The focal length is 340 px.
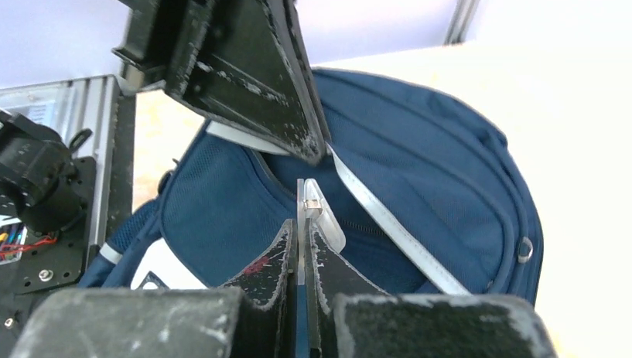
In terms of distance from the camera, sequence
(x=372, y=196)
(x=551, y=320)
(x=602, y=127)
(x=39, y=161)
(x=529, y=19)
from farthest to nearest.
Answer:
(x=529, y=19)
(x=602, y=127)
(x=551, y=320)
(x=39, y=161)
(x=372, y=196)

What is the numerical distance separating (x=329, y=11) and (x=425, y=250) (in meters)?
0.601

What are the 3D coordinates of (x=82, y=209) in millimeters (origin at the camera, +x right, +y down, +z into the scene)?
(-306, 40, 429)

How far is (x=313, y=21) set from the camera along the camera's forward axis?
0.655m

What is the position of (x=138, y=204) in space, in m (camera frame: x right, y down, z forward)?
(-0.243, 0.035, 0.452)

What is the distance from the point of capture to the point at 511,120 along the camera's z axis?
0.579 metres

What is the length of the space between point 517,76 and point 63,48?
2.712 feet

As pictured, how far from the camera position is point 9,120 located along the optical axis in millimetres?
327

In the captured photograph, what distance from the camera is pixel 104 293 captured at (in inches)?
1.33

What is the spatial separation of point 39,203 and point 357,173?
1.246 feet

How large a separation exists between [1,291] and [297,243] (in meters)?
0.441

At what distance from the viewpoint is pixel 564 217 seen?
1.508 feet

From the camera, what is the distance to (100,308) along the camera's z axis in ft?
0.106

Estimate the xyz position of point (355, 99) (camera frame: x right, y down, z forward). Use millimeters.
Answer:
(27, -55, 233)

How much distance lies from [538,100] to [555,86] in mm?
38

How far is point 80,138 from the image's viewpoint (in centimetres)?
46.6

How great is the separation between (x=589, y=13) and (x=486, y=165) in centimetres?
48.7

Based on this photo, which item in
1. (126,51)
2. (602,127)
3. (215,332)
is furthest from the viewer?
(602,127)

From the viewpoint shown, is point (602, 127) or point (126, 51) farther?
point (602, 127)

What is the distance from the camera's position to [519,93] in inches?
24.71

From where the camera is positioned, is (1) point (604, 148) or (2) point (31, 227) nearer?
(2) point (31, 227)

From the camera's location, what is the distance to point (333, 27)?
26.64 inches

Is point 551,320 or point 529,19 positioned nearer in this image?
point 551,320
